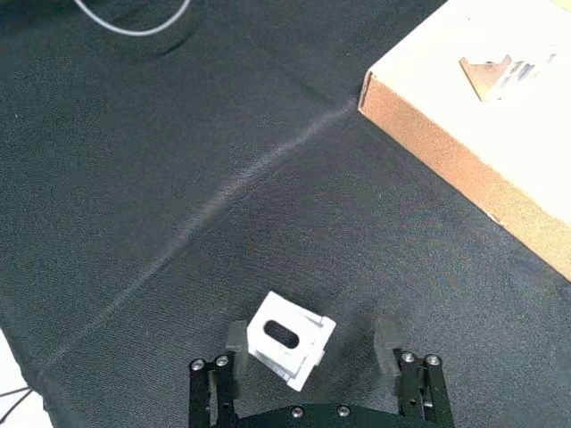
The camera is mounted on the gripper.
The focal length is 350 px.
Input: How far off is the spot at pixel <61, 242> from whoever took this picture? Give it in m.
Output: Roughly 0.220 meters from the viewpoint.
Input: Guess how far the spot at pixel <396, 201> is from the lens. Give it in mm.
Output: Approximately 230 millimeters.
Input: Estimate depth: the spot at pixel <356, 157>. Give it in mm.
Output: 240 millimeters.
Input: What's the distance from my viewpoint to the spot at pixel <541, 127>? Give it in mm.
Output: I'd say 247 millimeters.
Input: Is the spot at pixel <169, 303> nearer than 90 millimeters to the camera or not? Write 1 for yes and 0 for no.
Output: 0
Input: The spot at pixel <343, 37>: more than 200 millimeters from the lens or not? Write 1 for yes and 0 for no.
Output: 1
